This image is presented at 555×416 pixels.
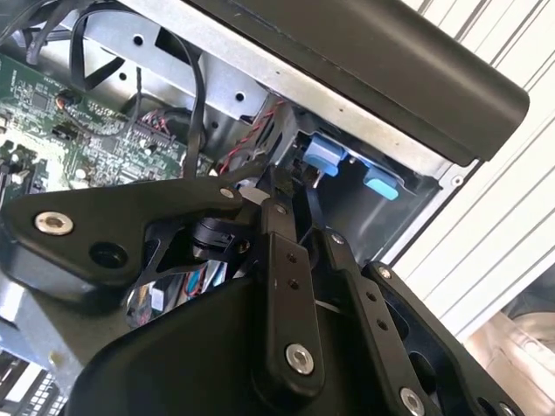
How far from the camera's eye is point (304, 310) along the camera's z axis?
0.077 meters

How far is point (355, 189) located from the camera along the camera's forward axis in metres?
0.237

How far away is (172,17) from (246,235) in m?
0.078

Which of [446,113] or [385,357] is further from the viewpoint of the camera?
[446,113]

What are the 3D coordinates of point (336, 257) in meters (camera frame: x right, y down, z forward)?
(0.019, 0.016, 0.111)

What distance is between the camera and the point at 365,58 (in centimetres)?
12.3

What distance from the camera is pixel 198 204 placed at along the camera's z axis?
97 millimetres

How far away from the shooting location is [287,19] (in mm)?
117

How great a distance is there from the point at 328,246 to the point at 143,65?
0.485 ft

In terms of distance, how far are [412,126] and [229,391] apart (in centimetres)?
11.7

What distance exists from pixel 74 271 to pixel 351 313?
0.063 m

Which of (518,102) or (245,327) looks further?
(518,102)

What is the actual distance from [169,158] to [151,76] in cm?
6.7

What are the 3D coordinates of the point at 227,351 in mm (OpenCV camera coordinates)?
(-10, 28, 68)

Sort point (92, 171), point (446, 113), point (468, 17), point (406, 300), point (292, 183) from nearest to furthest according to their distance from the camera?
point (406, 300) < point (446, 113) < point (292, 183) < point (468, 17) < point (92, 171)

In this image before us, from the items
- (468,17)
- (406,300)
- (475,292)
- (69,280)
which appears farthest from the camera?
(475,292)

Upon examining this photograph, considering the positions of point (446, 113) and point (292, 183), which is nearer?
point (446, 113)

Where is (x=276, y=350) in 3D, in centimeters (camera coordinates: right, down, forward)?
(0.0, 2.7, 6.4)

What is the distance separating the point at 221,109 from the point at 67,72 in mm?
159

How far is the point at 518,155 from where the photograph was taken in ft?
1.055

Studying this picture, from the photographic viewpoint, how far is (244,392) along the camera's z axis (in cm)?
6.2

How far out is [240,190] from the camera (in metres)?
0.124

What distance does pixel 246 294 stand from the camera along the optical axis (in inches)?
3.30
